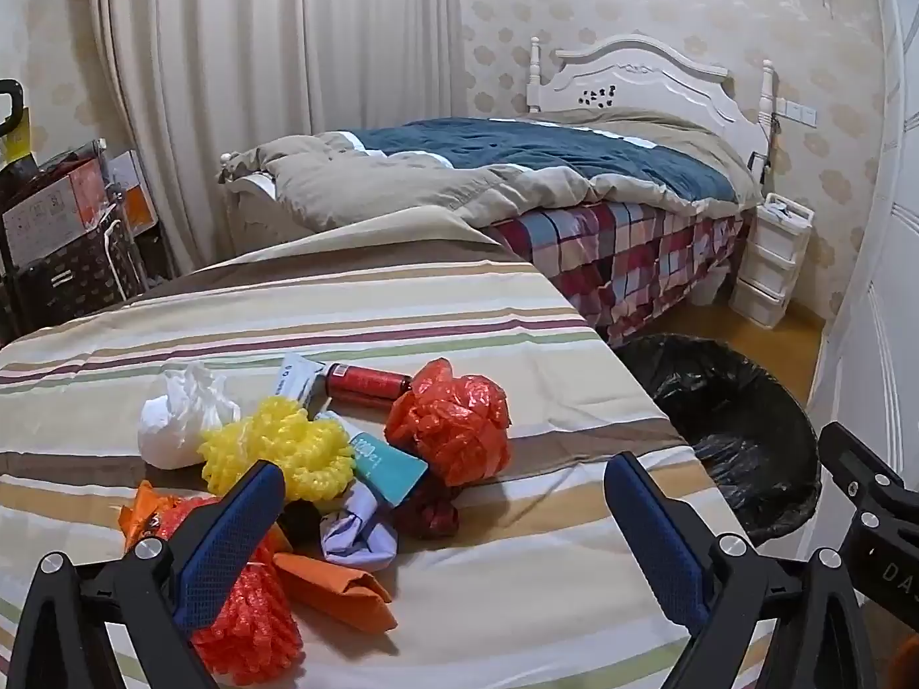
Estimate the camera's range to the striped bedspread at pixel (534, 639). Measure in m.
0.136 m.
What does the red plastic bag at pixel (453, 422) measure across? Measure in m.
0.061 m.
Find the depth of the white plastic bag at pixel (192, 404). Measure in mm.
194 mm.
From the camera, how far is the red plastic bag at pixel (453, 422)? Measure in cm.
17.5 cm.
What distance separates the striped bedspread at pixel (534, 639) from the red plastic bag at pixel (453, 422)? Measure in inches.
4.1 in.
